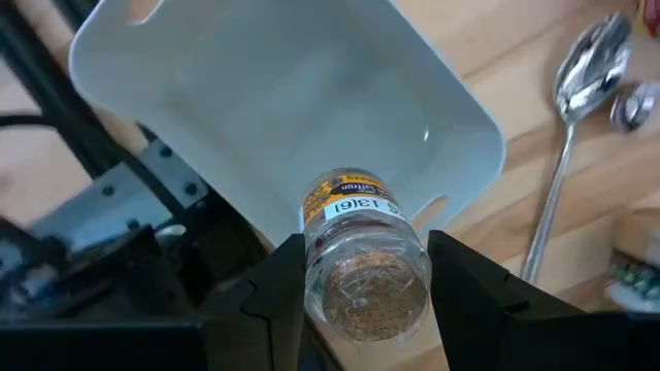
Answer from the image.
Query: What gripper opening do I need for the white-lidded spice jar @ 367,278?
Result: 1.3 in.
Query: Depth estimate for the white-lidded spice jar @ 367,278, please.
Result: 3.4 in.
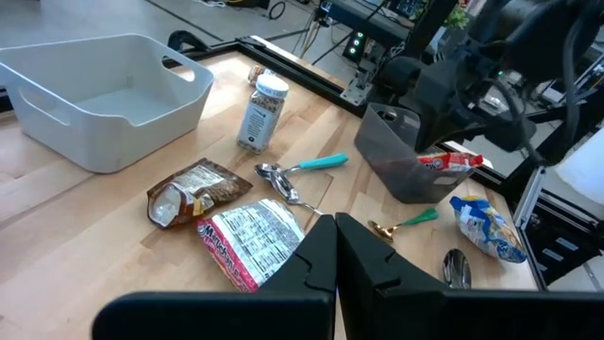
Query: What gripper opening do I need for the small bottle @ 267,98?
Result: 1.7 in.
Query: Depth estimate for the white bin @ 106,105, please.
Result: 16.2 in.
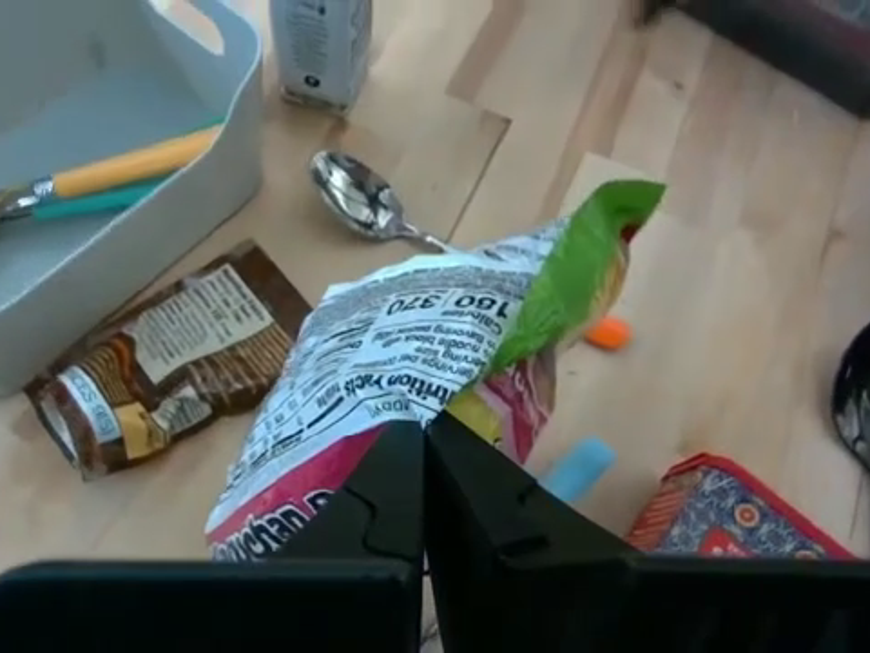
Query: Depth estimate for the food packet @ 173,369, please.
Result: 9.8 in.
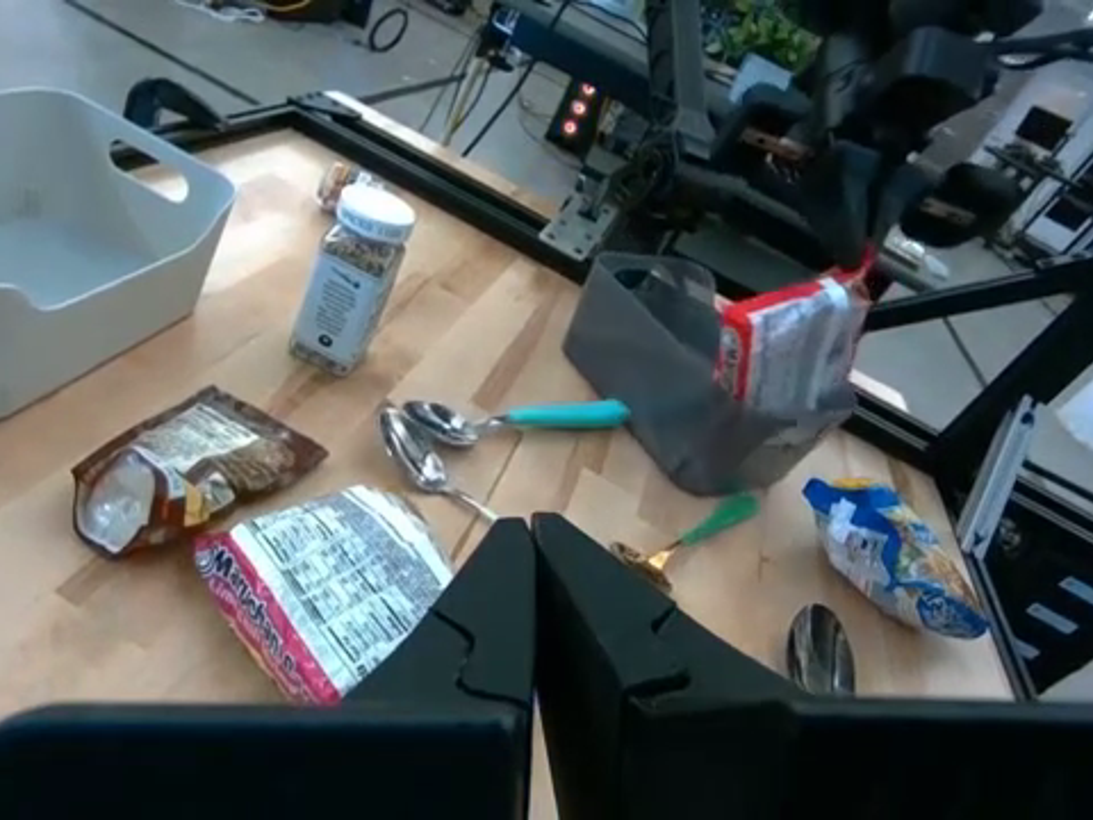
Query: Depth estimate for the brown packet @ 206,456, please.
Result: 13.8 in.
